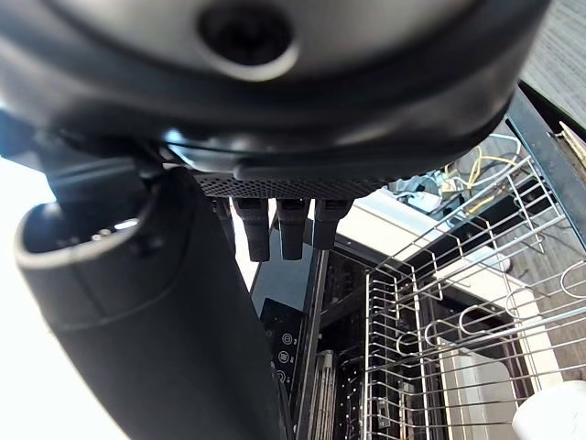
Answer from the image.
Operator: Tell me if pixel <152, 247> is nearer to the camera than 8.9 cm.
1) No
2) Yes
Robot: 2) Yes
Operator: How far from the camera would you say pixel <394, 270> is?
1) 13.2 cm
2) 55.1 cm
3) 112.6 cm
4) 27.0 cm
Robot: 2) 55.1 cm
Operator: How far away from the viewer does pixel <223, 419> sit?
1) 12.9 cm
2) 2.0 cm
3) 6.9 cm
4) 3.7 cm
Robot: 3) 6.9 cm
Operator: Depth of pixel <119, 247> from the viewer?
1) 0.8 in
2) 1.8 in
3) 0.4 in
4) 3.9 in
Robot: 2) 1.8 in
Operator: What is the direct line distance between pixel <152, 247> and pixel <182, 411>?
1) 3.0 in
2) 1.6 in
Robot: 2) 1.6 in
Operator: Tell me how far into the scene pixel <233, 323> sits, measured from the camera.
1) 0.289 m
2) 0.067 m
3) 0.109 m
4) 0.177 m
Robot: 2) 0.067 m
